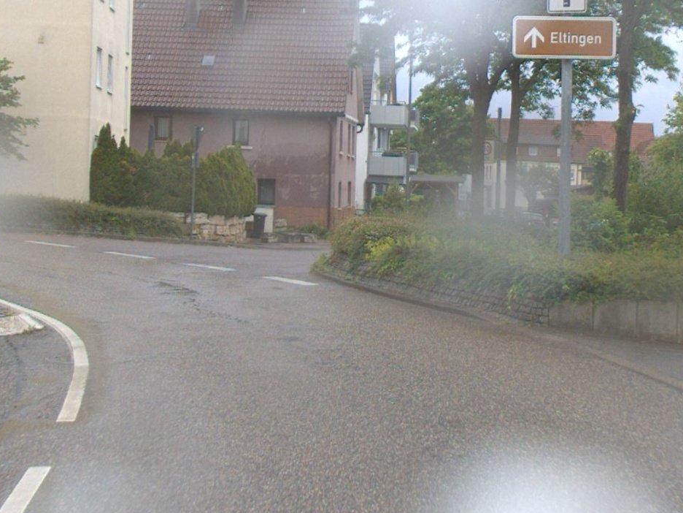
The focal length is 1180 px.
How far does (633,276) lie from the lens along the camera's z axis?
13.9 metres

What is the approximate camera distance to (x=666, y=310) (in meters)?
13.2

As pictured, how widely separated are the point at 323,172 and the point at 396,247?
107 ft

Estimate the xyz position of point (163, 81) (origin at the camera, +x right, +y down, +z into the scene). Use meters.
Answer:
(-7.62, -7.21, 51.74)

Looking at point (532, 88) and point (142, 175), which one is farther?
point (142, 175)

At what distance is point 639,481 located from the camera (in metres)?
6.37

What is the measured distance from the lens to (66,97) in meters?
38.3

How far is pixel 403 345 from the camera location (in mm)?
11968

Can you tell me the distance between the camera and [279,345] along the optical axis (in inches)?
472

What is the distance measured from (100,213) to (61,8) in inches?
316

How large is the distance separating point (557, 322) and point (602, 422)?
17.8 feet

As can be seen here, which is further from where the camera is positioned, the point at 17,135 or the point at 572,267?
the point at 17,135

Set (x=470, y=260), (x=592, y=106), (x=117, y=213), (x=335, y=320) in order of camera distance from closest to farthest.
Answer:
(x=335, y=320), (x=470, y=260), (x=592, y=106), (x=117, y=213)

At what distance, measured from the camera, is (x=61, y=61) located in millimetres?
38182

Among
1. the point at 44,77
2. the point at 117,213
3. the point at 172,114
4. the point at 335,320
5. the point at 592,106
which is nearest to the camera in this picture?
the point at 335,320

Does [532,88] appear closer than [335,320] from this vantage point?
No

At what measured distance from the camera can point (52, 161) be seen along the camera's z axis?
38321 mm

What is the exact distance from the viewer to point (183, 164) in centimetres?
3915

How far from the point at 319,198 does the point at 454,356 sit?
39413 mm

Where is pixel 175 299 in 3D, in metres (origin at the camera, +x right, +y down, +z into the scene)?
(-2.18, 0.53, 16.05)

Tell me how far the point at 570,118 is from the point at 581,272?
16.9m

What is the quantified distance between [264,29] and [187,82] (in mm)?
4248

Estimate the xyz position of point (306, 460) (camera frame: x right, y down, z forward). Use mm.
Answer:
(-195, 1128, 7013)
